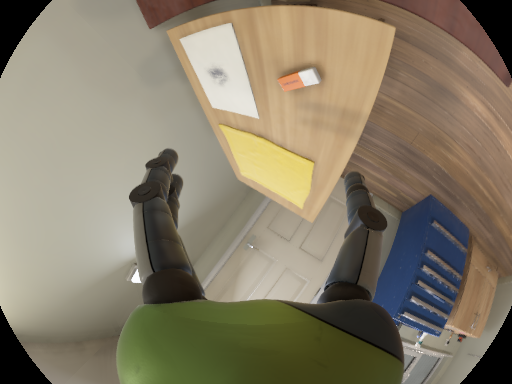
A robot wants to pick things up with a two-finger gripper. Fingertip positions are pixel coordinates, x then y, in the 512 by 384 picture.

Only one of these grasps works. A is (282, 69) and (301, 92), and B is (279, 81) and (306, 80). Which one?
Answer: A

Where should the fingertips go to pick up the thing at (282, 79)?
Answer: [[291, 64], [306, 91]]

